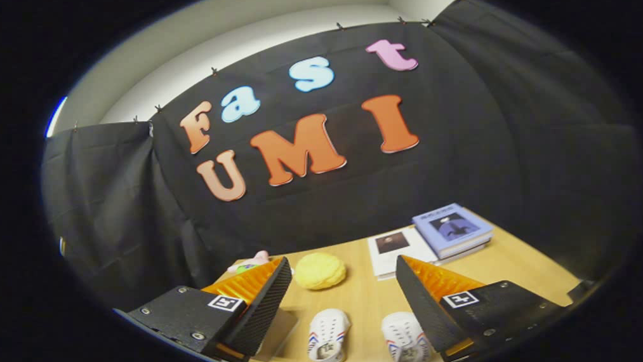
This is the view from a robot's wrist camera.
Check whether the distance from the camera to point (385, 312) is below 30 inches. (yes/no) Yes
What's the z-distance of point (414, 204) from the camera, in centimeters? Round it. 70 centimeters
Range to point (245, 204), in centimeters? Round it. 79 centimeters
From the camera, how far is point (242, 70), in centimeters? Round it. 70 centimeters
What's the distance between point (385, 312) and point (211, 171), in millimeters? 929 millimeters
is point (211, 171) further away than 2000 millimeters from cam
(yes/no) No
